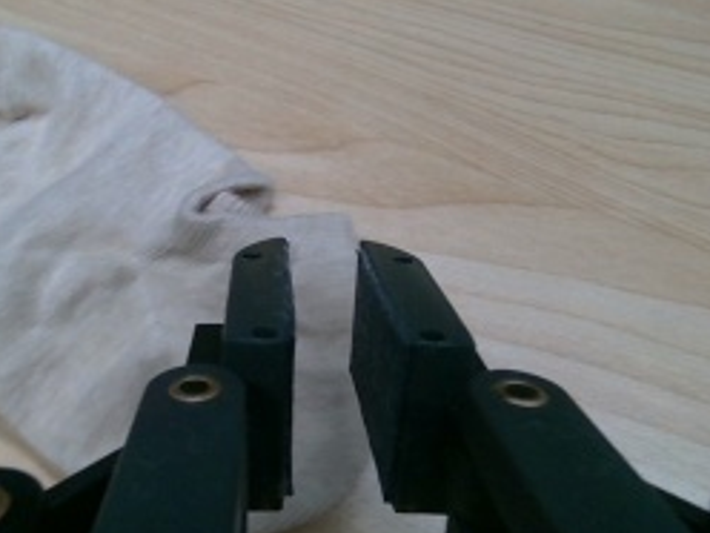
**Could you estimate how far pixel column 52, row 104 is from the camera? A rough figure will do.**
16 cm.

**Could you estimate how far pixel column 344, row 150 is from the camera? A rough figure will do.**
17 cm.

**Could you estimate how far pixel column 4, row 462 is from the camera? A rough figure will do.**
11 cm.

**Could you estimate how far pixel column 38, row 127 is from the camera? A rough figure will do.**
16 cm.

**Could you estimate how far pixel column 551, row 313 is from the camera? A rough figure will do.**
15 cm.

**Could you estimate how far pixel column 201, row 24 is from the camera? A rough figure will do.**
20 cm.

